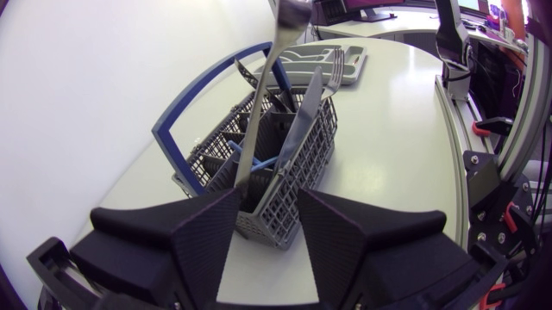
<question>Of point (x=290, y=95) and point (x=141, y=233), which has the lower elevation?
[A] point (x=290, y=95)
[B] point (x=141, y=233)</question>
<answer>A</answer>
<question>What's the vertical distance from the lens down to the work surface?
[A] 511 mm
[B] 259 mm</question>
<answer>B</answer>
